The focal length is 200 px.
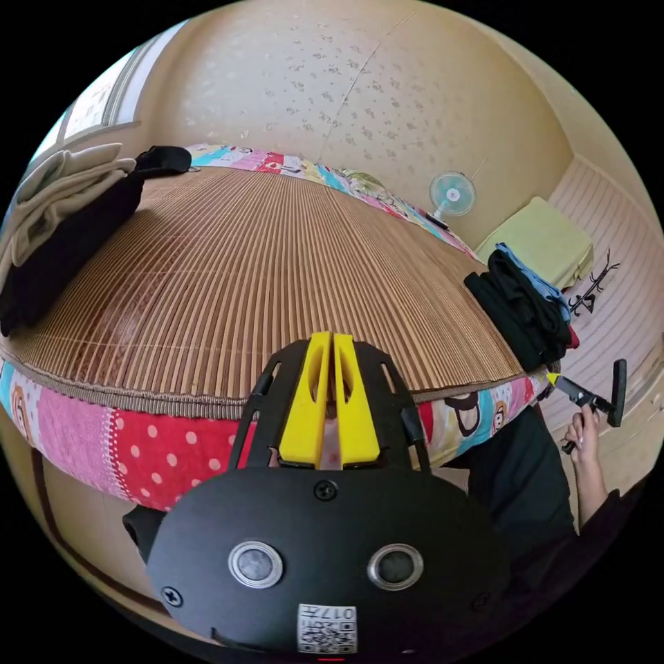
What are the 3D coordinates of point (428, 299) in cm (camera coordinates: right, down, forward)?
(18.7, -7.6, 35.3)

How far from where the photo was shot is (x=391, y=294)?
30.4 centimetres

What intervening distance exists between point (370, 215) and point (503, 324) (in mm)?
577

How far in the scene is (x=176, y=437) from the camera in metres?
0.097

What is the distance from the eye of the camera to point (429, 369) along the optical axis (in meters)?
0.228

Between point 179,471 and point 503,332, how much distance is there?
2.393 ft

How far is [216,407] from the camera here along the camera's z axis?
11.9 cm

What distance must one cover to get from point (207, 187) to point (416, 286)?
0.576m

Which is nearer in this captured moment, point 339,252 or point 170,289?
point 170,289

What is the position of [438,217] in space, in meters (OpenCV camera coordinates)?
(0.945, -1.084, 1.410)

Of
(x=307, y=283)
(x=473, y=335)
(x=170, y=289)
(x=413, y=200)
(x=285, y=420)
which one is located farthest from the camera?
(x=413, y=200)

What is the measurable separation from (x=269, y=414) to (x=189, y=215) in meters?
0.395

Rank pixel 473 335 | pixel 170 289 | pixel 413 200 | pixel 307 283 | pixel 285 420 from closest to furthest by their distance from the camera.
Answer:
1. pixel 285 420
2. pixel 170 289
3. pixel 307 283
4. pixel 473 335
5. pixel 413 200

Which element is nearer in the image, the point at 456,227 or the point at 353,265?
the point at 353,265

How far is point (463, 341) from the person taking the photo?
31.8 cm

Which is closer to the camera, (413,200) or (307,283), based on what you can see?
(307,283)

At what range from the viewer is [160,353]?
0.123 meters

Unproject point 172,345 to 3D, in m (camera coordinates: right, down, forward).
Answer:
(-0.134, 0.006, 0.131)

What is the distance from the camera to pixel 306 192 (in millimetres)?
523

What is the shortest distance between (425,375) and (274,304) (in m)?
0.192

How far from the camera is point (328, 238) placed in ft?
1.132

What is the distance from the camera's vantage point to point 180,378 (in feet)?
0.389

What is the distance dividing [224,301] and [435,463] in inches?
11.42
